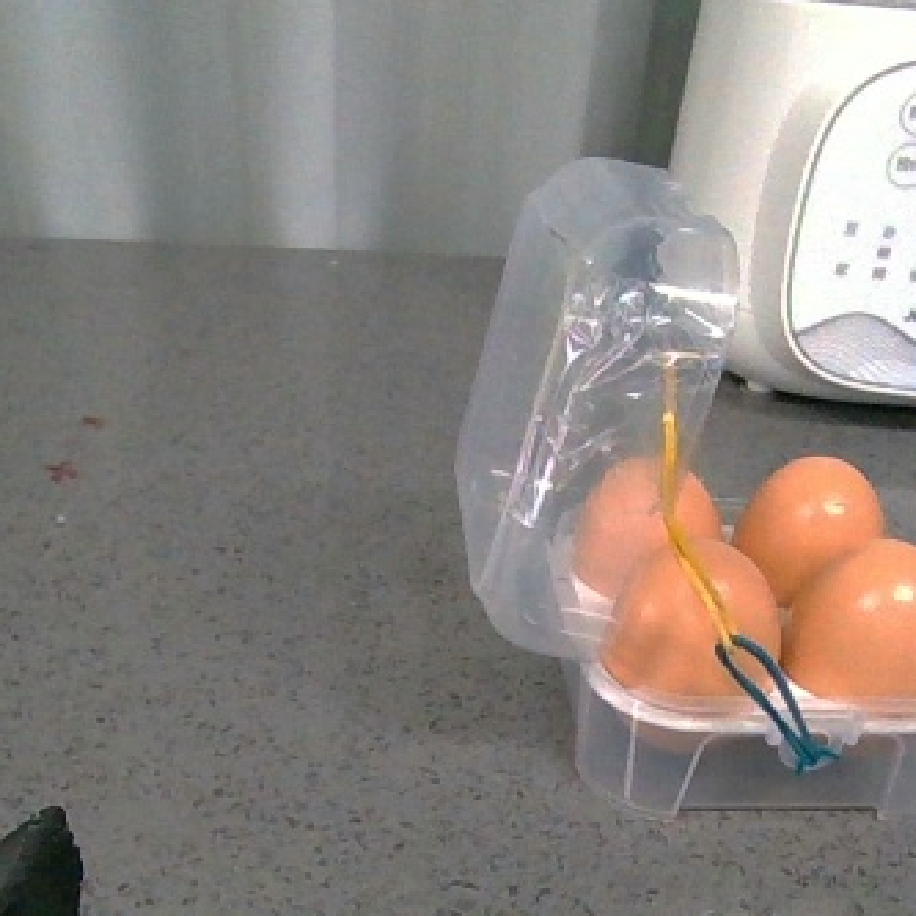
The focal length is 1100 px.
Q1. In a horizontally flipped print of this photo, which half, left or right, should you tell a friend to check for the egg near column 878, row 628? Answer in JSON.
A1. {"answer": "left"}

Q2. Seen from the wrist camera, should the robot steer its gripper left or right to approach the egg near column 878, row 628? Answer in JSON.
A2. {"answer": "right"}

